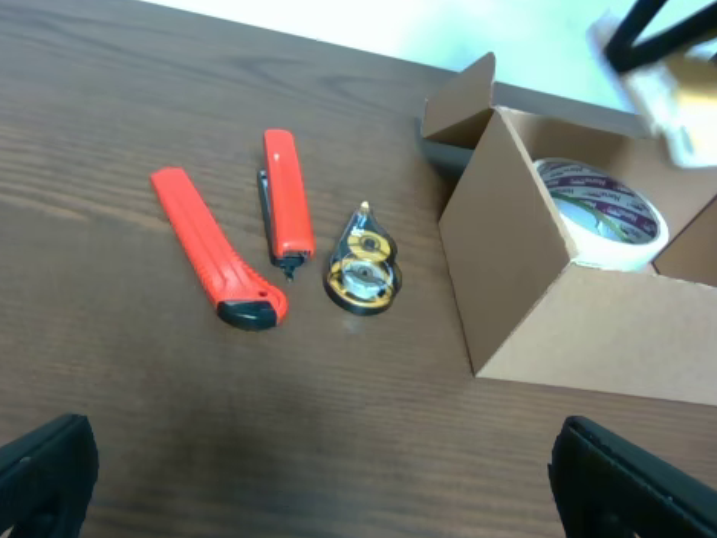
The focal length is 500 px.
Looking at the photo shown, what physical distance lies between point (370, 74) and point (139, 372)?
417 millimetres

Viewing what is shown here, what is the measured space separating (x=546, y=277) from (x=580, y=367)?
7.9 cm

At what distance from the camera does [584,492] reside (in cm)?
8.8

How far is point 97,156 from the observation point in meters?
0.33

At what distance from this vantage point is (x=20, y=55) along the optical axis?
0.39 m

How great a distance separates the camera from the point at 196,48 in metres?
0.47

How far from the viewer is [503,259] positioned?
279 millimetres

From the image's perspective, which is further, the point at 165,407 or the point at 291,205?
the point at 291,205

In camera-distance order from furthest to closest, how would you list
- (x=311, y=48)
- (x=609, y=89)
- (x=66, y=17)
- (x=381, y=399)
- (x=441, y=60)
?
1. (x=609, y=89)
2. (x=441, y=60)
3. (x=311, y=48)
4. (x=66, y=17)
5. (x=381, y=399)

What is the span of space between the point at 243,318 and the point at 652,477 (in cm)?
21.2

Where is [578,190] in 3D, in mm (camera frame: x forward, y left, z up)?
(325, -139, 50)

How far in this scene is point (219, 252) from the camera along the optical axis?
0.28 meters

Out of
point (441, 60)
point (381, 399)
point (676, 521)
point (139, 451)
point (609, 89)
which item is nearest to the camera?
point (676, 521)

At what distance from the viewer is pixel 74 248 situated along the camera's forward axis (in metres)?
0.27

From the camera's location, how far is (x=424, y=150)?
453mm

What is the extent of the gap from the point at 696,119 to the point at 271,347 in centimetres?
23.7

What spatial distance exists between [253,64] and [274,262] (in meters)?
0.27

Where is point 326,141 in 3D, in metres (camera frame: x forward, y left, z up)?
(0.420, 0.028, 0.108)

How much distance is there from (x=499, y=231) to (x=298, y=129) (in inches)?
8.28

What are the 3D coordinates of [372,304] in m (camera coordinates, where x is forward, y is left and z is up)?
(0.296, -0.007, -0.021)

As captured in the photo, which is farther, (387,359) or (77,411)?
(387,359)

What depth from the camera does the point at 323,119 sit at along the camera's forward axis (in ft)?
1.45

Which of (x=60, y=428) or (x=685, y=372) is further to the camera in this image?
(x=685, y=372)
